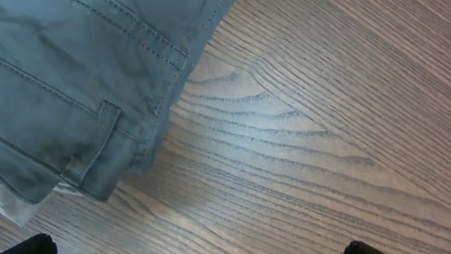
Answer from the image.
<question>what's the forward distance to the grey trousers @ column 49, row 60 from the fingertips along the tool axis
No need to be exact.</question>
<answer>9 centimeters</answer>
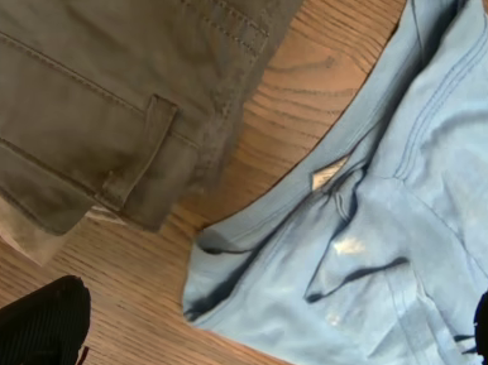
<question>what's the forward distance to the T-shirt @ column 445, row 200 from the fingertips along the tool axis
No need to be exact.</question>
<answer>15 centimeters</answer>
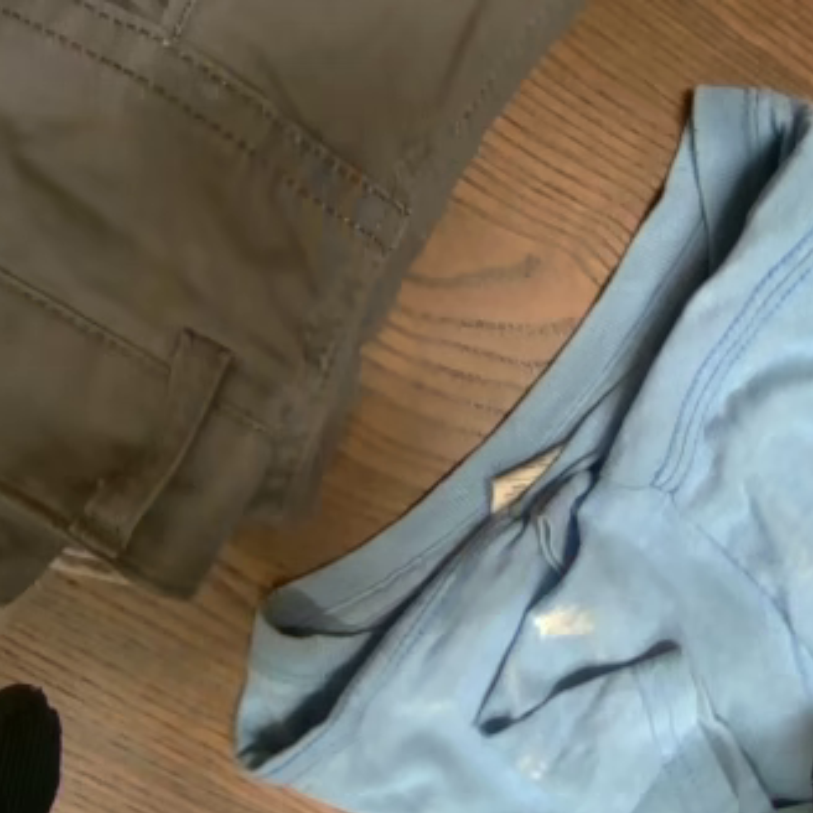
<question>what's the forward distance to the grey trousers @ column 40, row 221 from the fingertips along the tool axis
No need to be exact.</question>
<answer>9 centimeters</answer>
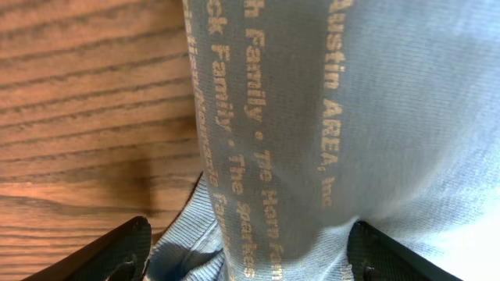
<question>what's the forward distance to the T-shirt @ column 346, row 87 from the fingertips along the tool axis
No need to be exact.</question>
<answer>1 centimeter</answer>
